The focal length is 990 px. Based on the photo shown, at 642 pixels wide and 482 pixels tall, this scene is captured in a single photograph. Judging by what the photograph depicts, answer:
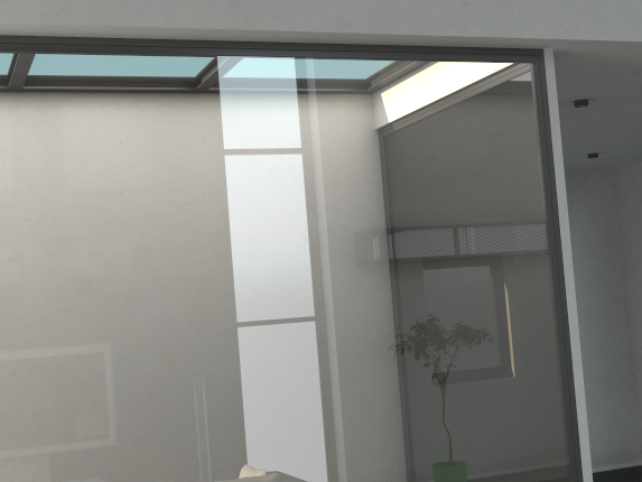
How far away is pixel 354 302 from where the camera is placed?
13.3ft

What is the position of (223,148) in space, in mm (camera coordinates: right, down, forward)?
(-384, -364, 3915)

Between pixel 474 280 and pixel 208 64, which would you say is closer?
pixel 208 64

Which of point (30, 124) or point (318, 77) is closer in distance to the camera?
point (30, 124)

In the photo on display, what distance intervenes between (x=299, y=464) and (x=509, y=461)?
3.15ft

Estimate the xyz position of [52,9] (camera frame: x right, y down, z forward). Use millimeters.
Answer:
(-965, -830, 3563)

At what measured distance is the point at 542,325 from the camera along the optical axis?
4.39 meters

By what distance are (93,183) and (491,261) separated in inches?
68.1

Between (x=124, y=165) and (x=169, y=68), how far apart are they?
425mm

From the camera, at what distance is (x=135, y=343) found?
3710mm

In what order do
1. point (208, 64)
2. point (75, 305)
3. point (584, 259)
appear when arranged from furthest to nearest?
1. point (584, 259)
2. point (208, 64)
3. point (75, 305)

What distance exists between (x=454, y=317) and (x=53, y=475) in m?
1.75

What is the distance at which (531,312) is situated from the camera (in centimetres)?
437

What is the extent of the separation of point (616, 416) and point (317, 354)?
5.79 meters

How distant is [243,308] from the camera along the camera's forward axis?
3881mm

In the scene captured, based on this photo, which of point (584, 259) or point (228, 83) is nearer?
point (228, 83)

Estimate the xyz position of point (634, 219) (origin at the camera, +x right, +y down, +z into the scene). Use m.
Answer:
(2.81, -0.19, 8.98)

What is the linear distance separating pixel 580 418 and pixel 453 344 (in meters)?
0.71

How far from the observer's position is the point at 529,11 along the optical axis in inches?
170

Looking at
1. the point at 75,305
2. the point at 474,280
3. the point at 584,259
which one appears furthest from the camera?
the point at 584,259

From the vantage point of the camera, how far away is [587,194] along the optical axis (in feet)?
29.9

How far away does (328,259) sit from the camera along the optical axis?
403 cm

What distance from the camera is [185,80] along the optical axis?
3.89 m
